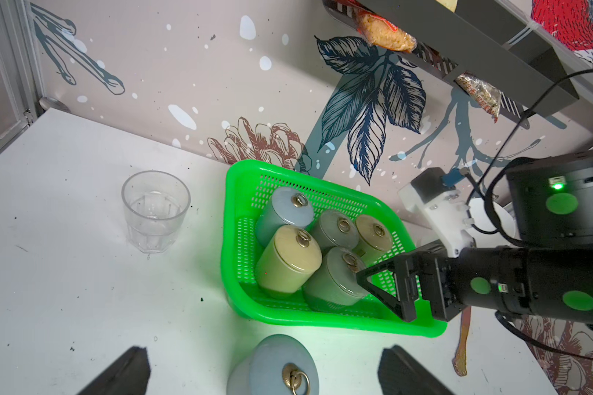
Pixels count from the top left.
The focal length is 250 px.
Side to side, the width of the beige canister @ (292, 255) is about 7.1 centimeters.
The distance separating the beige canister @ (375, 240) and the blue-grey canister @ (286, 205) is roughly 17.2 centimeters.
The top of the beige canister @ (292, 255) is 10.3 centimeters above the work surface.
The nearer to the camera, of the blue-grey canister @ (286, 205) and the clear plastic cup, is the clear plastic cup.
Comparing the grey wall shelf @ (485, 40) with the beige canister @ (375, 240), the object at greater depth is the beige canister.
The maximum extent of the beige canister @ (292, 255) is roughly 10.6 centimeters.
